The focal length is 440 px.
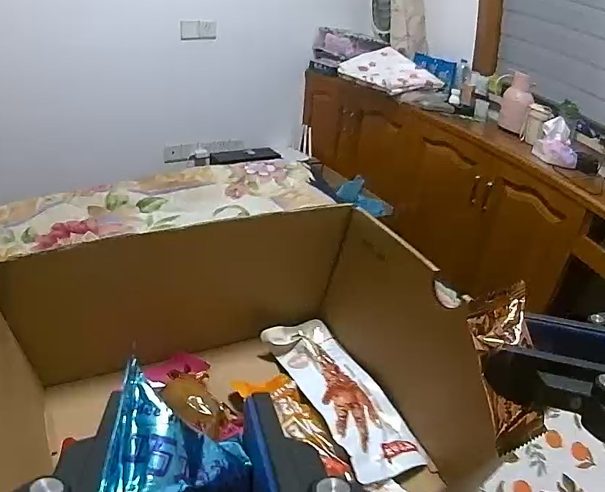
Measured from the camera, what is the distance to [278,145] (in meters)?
2.335

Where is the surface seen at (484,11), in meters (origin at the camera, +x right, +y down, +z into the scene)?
(0.854, -1.016, 1.627)

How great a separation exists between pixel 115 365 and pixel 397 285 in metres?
0.235

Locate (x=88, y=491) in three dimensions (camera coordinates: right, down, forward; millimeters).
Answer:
(-38, 45, 65)

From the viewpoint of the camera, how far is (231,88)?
6.647ft

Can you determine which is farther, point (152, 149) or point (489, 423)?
point (152, 149)

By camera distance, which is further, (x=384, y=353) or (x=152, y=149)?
(x=152, y=149)

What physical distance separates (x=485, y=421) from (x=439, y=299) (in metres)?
0.092

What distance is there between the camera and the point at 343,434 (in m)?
0.295

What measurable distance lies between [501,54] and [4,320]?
204.4 cm

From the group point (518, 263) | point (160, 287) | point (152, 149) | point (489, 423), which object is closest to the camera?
point (489, 423)

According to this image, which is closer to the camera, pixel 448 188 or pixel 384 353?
pixel 384 353

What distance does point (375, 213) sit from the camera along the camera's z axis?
1.844 m

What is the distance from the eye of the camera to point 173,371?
333 millimetres

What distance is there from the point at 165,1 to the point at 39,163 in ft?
2.994

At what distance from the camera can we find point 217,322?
35.9cm

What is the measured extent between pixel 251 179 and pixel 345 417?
1.121 m

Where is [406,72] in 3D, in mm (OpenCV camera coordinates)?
(477, -737, 1767)

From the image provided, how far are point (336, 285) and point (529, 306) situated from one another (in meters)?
1.214

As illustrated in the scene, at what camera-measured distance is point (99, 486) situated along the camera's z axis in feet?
0.219

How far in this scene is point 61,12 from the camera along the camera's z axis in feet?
4.640

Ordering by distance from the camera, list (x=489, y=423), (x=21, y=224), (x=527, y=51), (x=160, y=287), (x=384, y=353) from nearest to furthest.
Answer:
(x=489, y=423)
(x=160, y=287)
(x=384, y=353)
(x=21, y=224)
(x=527, y=51)

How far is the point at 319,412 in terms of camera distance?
1.034 ft
